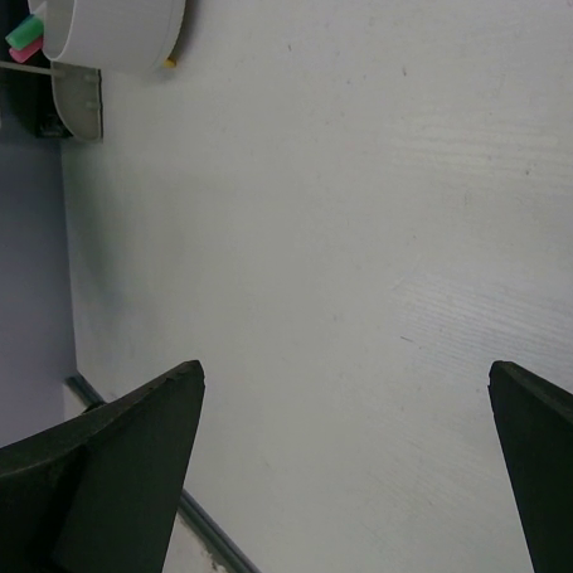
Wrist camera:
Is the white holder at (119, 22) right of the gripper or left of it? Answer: In this image, the white holder at (119, 22) sits on the gripper's left.
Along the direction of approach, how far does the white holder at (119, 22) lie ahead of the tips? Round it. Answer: In the pointing direction, the distance still to close between the jaws and the white holder at (119, 22) is 33 cm.
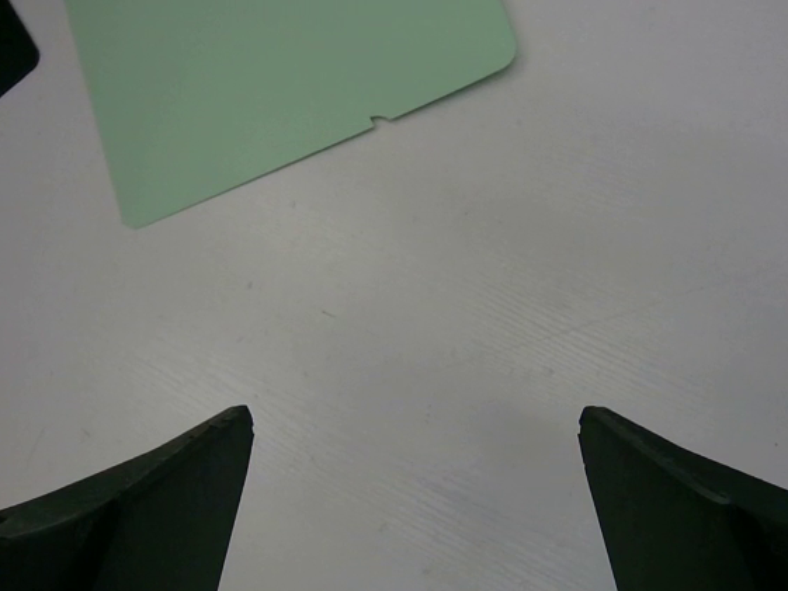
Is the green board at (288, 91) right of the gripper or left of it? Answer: In this image, the green board at (288, 91) sits on the gripper's left.
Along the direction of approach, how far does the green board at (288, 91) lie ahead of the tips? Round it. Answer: In the pointing direction, the distance still to close between the jaws and the green board at (288, 91) is 31 cm.
